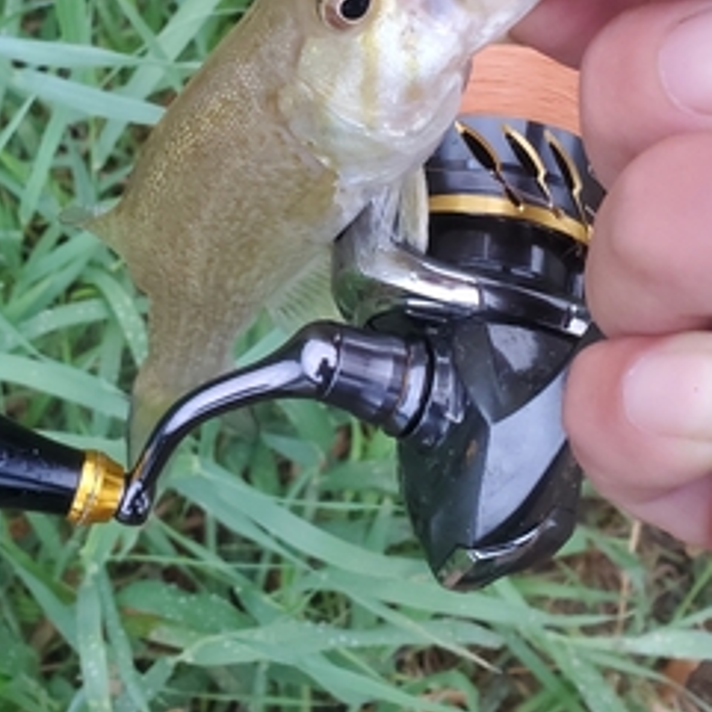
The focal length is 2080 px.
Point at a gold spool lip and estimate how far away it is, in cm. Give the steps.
Pixel: (512, 214)
Opposite edges: (429, 199), (589, 228)
Apparent size = √((589 - 429)² + (228 - 199)²) = 163 px
Actual size ≈ 3.3 cm
Depth = focal length · actual size / apparent size = 2080 · 3.3 / 163 = 42.1 cm
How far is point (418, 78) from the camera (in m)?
0.412
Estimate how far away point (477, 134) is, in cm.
43.2
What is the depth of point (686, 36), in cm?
36.3
